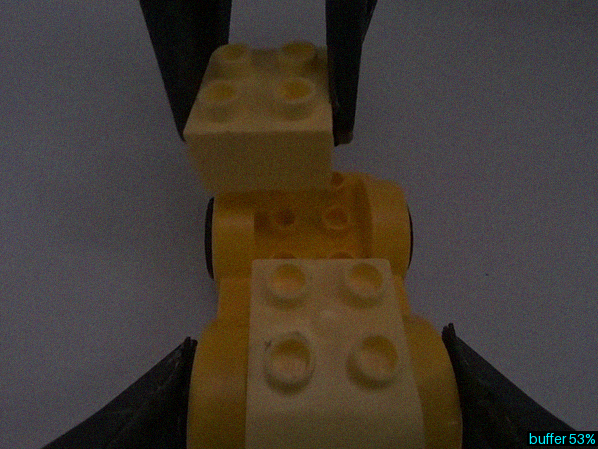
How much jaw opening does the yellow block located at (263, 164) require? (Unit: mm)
32
